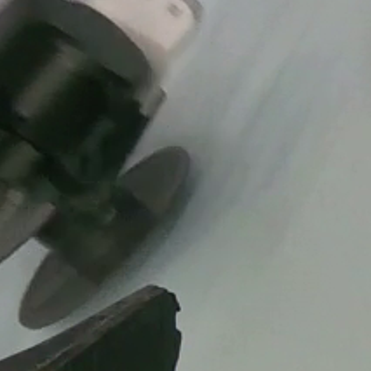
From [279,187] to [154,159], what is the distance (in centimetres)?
13.8

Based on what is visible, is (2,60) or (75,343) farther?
(2,60)

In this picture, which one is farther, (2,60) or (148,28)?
(148,28)

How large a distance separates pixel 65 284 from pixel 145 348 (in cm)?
54.1

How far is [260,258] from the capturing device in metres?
0.607

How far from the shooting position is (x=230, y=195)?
0.669 meters

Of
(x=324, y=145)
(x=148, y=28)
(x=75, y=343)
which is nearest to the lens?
(x=75, y=343)

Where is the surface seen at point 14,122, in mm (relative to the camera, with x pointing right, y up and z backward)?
(-73, 28, -373)

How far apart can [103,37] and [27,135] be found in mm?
58

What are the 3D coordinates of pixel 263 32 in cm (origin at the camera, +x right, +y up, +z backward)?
(8.0, 15.5, -77.3)

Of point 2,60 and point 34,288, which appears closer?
point 2,60

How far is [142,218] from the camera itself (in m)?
0.643

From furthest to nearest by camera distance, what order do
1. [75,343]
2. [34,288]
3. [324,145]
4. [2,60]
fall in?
[34,288] > [324,145] > [2,60] > [75,343]

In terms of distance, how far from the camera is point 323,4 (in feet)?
2.423

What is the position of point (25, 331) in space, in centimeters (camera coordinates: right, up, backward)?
(-13.9, -13.4, -74.2)

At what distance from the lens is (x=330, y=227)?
0.578 meters

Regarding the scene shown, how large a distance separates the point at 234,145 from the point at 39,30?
35.4 centimetres

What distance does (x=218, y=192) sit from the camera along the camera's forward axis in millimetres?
682

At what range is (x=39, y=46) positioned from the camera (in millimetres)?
367

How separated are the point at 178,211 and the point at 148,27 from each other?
11.15 inches

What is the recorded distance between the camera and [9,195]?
1.290 feet

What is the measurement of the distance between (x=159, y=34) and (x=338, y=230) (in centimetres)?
21.8

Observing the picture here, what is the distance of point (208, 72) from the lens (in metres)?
0.793
